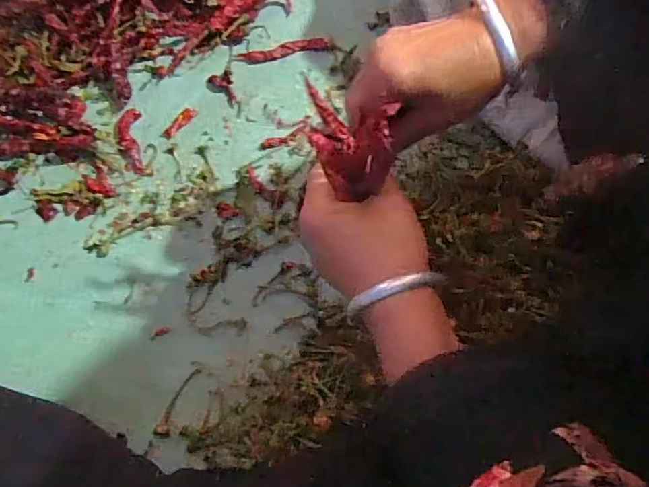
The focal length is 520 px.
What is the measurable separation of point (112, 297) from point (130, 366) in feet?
0.208

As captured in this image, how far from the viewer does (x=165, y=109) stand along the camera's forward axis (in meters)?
0.516

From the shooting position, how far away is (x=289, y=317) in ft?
1.445

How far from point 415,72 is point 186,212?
0.882ft

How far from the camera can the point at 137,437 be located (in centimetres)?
41.0

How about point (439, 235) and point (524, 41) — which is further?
point (439, 235)

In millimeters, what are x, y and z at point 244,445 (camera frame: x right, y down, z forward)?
(-62, 158, 403)

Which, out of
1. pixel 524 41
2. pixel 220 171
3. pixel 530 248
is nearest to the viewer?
pixel 524 41

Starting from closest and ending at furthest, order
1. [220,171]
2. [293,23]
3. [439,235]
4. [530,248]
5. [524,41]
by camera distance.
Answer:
[524,41]
[530,248]
[439,235]
[220,171]
[293,23]

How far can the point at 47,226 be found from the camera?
1.579 feet

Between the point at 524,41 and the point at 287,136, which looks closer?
the point at 524,41

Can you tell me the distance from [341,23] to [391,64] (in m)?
0.296

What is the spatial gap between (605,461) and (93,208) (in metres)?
0.443

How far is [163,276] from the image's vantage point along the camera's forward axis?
45.6 centimetres

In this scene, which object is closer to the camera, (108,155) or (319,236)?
(319,236)

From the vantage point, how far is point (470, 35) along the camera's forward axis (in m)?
0.282

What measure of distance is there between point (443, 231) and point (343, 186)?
160 mm

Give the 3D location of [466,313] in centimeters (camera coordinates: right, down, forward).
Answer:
(10.2, 5.0, 37.1)

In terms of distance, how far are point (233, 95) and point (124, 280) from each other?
208mm

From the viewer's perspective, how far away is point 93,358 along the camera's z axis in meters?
0.440

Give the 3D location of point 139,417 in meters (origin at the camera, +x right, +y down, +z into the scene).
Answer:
(-0.150, 0.141, 0.418)

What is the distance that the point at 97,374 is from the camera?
43.5cm

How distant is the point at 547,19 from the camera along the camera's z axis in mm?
274
